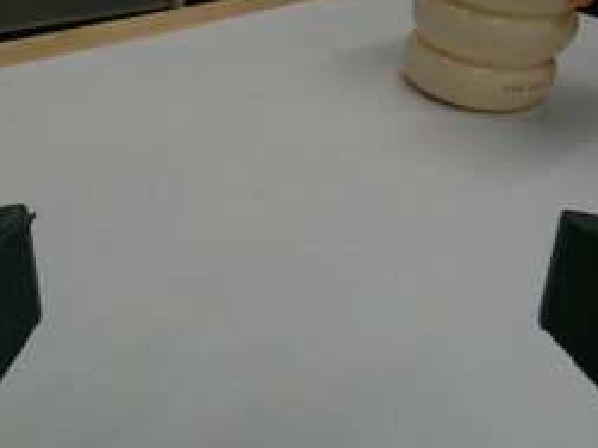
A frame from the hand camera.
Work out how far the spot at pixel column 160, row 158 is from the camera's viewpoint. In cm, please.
That's 28.1 centimetres.

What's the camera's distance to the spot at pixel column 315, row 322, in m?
The spot at pixel column 315, row 322 sits about 0.209 metres away.

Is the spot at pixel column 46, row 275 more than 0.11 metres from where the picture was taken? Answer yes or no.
yes

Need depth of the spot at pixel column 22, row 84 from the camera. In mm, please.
It's 329 millimetres away.

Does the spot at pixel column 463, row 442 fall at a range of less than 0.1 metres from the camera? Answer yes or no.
no

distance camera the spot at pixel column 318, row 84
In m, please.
Looks like 0.373 metres.

